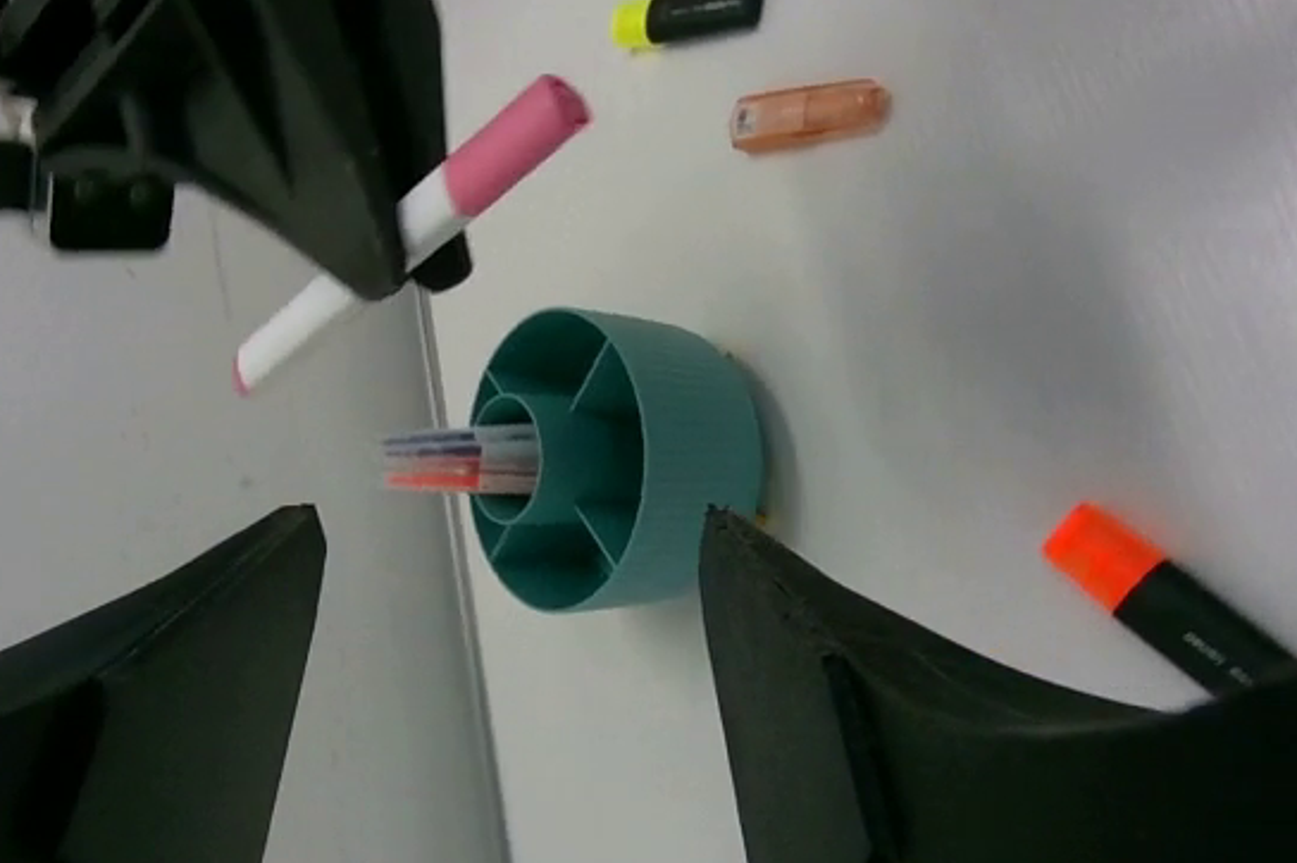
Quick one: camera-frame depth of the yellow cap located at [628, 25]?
approx. 0.546 metres

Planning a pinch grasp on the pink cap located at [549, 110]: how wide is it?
approx. 0.012 metres

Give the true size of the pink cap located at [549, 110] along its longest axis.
approx. 0.031 metres

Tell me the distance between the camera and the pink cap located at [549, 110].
approx. 0.166 metres

